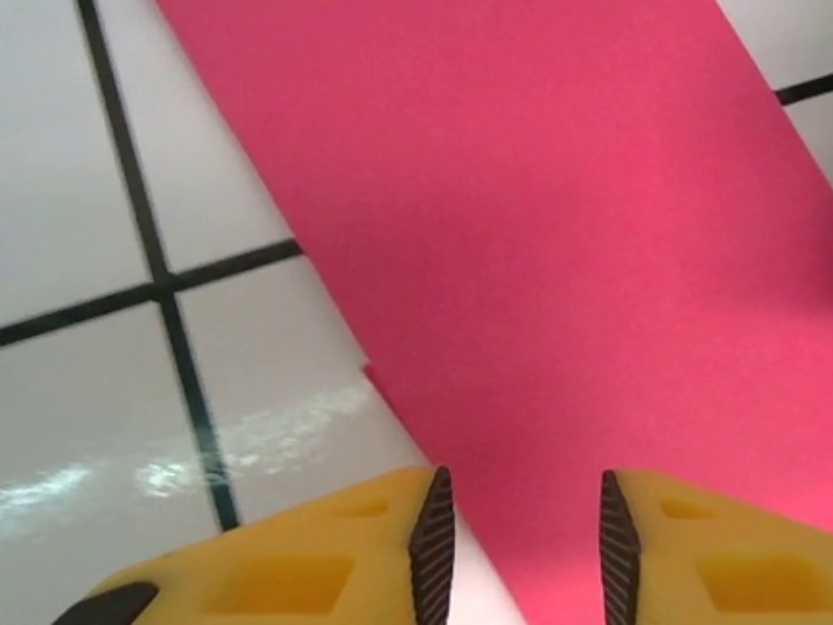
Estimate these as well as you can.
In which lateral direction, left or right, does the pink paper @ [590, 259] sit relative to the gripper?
Right.
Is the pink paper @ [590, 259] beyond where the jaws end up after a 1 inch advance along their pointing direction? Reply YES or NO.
YES.
